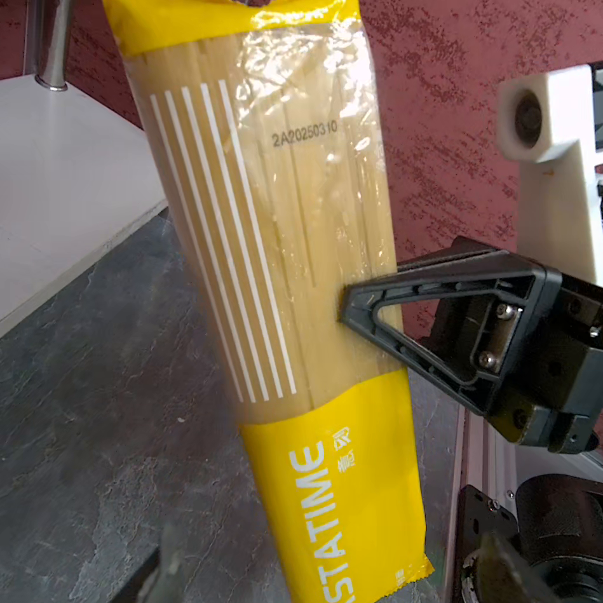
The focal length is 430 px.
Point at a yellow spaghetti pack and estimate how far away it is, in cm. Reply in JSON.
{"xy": [306, 89], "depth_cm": 14.5}
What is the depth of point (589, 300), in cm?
17.1
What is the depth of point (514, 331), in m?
0.178
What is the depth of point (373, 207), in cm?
16.9
